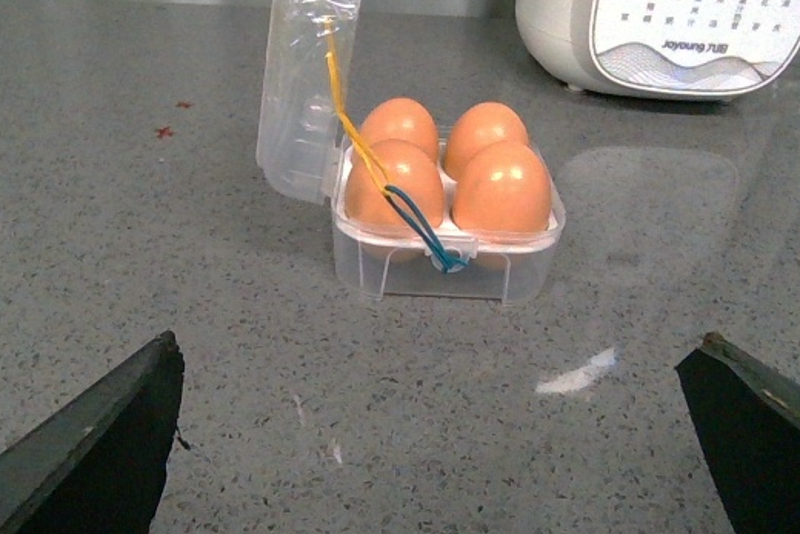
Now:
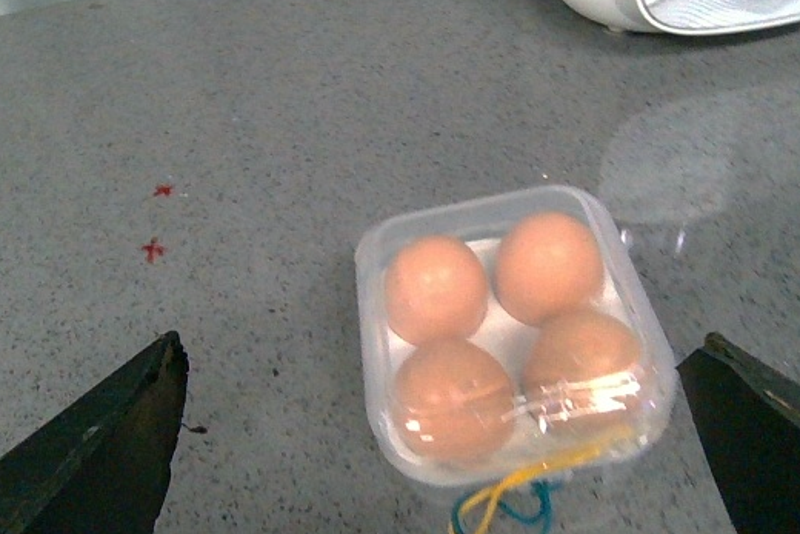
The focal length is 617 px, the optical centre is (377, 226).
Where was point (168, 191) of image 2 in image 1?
[188, 106]
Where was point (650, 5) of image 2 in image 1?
[599, 54]
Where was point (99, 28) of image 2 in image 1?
[157, 19]
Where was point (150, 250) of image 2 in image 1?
[161, 132]
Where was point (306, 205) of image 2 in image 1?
hidden
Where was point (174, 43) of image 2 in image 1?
[218, 37]
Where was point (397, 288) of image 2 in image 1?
[370, 119]
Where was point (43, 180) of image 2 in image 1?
[83, 84]
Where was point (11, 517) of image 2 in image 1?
on the gripper
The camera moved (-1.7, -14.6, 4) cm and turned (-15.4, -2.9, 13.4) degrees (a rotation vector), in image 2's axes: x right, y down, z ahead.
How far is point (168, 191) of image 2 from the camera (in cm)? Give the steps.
Match in image 1: (188, 106)
Lens distortion: small
With the camera's turn undone = (188, 106) rotated by (15.4, 2.9, -13.4) degrees = (163, -26)
Disparity in y = -26 - 191 = -217 px
Pixels from centre = -26 - 226 = -252 px
Depth = (focal length × move down - pixels from centre × move ahead) / disparity = (617 × (-14.6) - (-252) × 4) / (-217) = (-9008.2 - (-1008)) / (-217) = -8000.2 / (-217) = 36.9 cm
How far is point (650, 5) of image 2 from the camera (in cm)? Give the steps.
Match in image 1: (599, 54)
Lens distortion: small
With the camera's turn undone = (599, 54) rotated by (15.4, 2.9, -13.4) degrees = (593, -211)
Disparity in y = -211 - 5 = -216 px
Pixels from centre = -211 - 226 = -437 px
Depth = (focal length × move down - pixels from centre × move ahead) / disparity = (617 × (-14.6) - (-437) × 4) / (-216) = (-9008.2 - (-1748)) / (-216) = -7260.2 / (-216) = 33.6 cm
